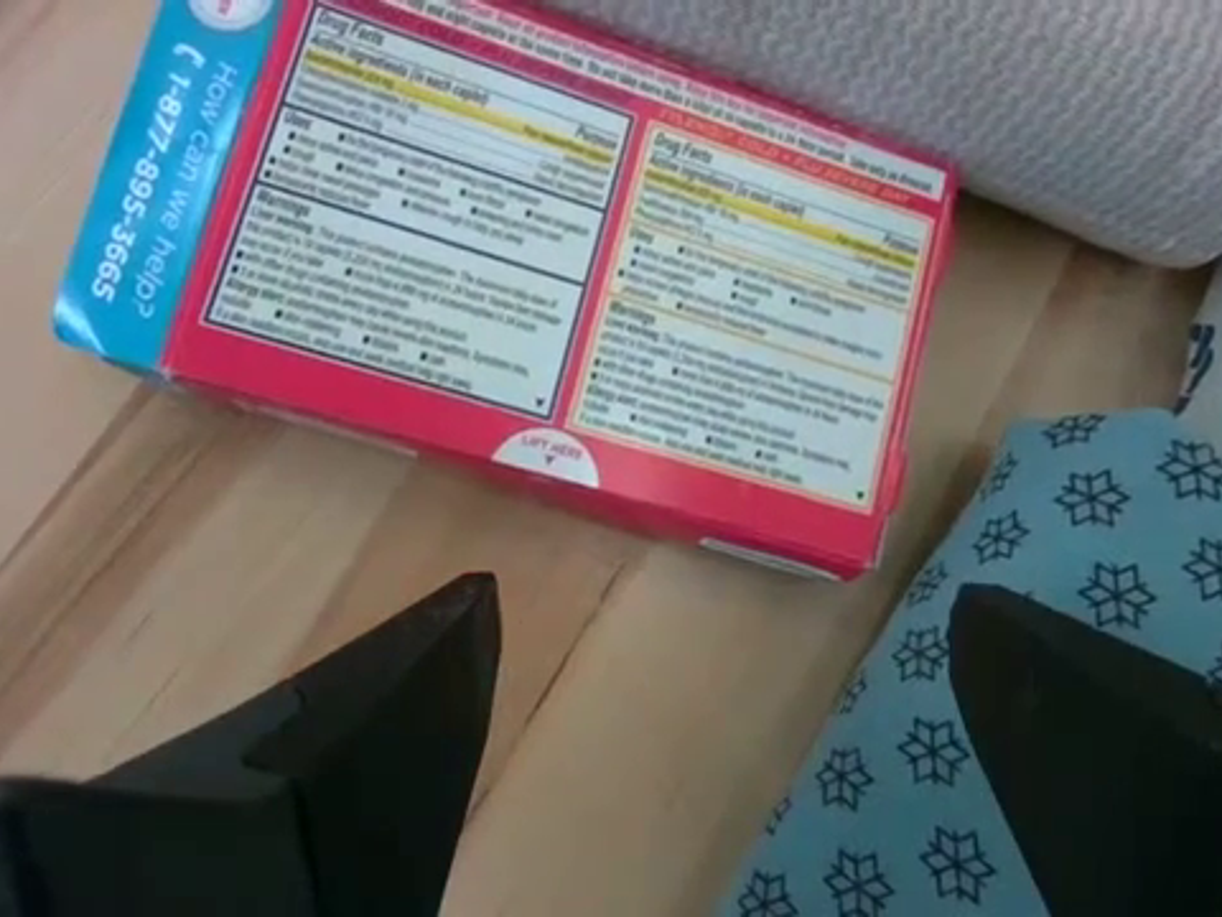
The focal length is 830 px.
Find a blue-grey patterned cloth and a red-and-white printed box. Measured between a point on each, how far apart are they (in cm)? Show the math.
Blue-grey patterned cloth: pixel (1159, 541), depth ≈ 12.4 cm
Red-and-white printed box: pixel (530, 255), depth ≈ 13.3 cm
Offset in the image plane ≈ 10.6 cm
Depth offset = 13.3 - 12.4 = 0.9 cm
Total distance = √(offset in the image plane² + depth offset²) = √(10.6² + 0.9²) = 10.6 cm
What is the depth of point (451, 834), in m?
0.088
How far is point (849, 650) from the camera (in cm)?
15.8
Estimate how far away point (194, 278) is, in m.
0.122
